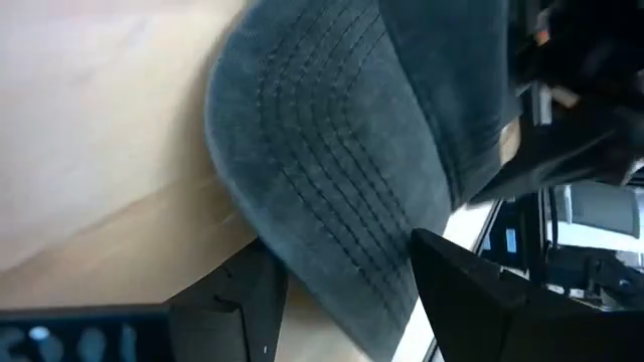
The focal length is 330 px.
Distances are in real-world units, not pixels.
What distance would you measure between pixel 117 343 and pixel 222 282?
1.22 inches

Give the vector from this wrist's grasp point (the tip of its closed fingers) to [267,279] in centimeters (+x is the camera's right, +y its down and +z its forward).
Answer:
(-2.3, 0.3, -3.5)

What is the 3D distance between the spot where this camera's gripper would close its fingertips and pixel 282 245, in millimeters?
28

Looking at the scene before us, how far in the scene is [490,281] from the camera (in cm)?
6.9

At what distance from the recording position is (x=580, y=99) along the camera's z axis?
169mm

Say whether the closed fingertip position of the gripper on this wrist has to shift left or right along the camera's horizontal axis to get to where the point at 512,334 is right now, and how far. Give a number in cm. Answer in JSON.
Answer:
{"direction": "right", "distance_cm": 2.4}

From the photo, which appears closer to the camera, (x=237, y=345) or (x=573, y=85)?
(x=237, y=345)

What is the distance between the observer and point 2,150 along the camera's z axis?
0.075 metres

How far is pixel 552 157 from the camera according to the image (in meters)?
0.163

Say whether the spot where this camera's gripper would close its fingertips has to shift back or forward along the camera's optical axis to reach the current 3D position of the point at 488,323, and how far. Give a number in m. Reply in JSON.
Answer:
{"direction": "back", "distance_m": 0.044}

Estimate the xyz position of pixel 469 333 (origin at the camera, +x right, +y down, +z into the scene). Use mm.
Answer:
(33, 34, 73)

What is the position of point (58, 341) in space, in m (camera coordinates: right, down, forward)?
(-0.029, 0.017, 0.036)

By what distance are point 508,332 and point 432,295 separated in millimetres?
30

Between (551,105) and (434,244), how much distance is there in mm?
143

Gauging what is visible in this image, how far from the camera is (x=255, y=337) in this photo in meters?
0.068

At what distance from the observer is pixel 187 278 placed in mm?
111

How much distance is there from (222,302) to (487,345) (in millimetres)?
54

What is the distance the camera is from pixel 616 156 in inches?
5.95

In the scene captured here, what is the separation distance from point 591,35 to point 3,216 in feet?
0.754

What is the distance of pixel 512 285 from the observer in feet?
0.224

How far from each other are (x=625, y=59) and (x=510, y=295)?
0.539 feet

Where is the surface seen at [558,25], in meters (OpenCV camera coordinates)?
(0.114, -0.077, 0.156)

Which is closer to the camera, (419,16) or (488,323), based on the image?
(488,323)

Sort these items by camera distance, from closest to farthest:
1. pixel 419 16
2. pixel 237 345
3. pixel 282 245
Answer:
pixel 237 345, pixel 282 245, pixel 419 16

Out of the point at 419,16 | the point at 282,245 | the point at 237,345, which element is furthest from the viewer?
the point at 419,16

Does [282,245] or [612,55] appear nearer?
[282,245]

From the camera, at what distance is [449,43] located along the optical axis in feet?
0.476
